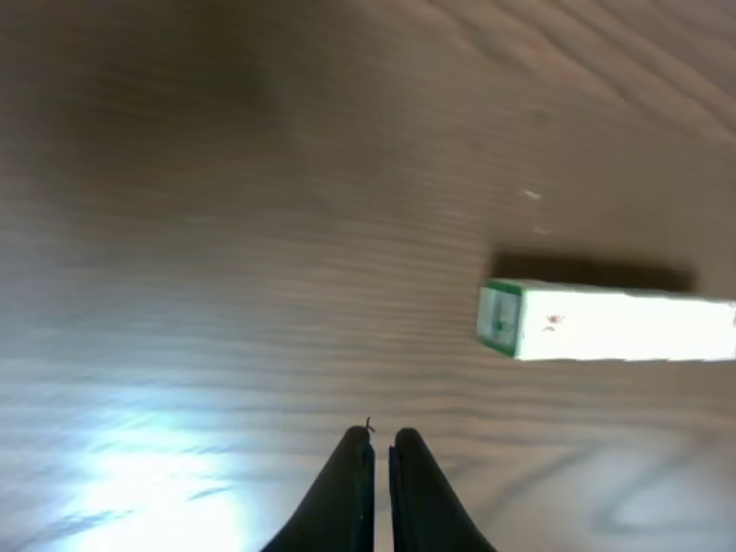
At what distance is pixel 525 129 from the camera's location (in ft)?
0.729

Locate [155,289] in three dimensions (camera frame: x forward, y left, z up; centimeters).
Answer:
(16.8, 7.1, -0.4)

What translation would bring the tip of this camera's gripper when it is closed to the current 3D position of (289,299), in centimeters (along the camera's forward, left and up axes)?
(9.2, 3.1, 2.5)

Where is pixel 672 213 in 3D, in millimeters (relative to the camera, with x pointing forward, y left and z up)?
(271, -170, 35)

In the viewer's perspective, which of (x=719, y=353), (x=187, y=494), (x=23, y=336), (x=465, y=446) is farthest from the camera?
(x=719, y=353)

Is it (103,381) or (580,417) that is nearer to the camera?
(103,381)

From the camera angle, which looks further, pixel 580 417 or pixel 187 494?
pixel 580 417

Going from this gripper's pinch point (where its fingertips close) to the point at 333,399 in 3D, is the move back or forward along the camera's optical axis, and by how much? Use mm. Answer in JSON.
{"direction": "forward", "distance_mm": 105}

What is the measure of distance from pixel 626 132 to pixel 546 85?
0.058 meters

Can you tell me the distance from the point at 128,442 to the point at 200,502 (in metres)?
0.036

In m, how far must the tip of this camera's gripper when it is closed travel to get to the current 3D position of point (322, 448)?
0.114

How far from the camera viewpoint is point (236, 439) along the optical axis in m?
0.186

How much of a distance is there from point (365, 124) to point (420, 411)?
12.3 centimetres

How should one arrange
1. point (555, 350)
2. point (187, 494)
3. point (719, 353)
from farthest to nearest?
point (719, 353) > point (555, 350) > point (187, 494)

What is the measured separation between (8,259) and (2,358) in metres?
0.030

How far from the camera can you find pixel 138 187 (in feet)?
0.533

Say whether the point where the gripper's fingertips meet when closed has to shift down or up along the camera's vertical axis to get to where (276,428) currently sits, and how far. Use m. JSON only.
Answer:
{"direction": "down", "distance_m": 0.025}

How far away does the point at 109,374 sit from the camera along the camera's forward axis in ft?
0.544

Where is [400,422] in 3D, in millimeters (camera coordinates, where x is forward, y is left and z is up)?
(215, -14, -63)

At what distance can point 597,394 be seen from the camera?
0.264 meters

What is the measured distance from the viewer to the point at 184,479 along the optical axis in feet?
0.591

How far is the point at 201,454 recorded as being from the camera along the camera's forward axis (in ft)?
0.595

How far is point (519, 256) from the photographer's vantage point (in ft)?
0.753

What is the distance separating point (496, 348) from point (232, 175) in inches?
5.03

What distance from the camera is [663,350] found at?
0.234m

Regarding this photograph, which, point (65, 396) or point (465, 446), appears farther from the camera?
point (465, 446)

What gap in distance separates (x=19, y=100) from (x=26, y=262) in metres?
0.048
